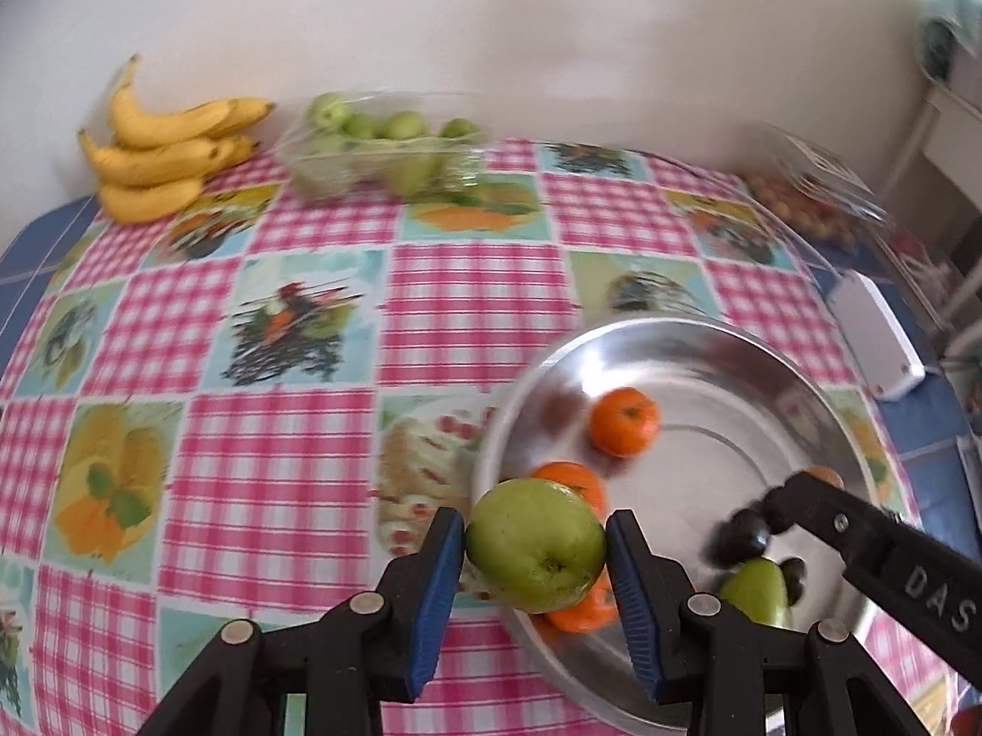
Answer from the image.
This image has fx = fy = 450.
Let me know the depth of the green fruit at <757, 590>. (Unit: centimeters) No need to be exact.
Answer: 18 cm
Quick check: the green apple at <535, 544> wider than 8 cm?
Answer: No
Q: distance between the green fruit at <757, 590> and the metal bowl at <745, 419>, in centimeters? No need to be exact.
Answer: 12 cm
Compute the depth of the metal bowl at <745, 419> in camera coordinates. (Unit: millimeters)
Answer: 262 mm
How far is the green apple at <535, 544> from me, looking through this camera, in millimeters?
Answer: 104 mm
